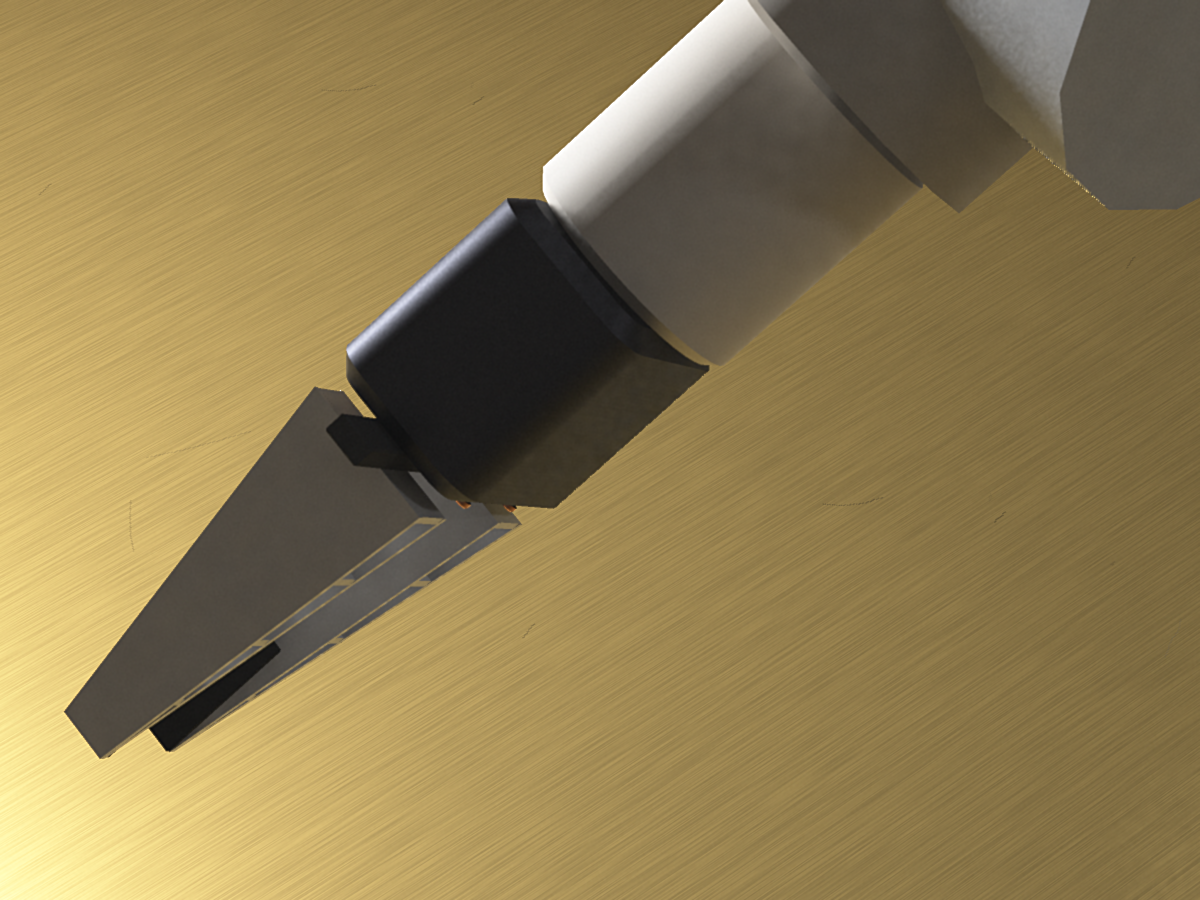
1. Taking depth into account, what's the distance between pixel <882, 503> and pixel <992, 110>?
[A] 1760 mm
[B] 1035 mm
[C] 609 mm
C
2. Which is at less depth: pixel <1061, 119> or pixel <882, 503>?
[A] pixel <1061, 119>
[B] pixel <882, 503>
A
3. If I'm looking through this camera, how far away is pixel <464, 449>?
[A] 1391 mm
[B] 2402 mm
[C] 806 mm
C
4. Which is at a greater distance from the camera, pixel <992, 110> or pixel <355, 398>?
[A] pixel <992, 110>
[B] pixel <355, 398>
B
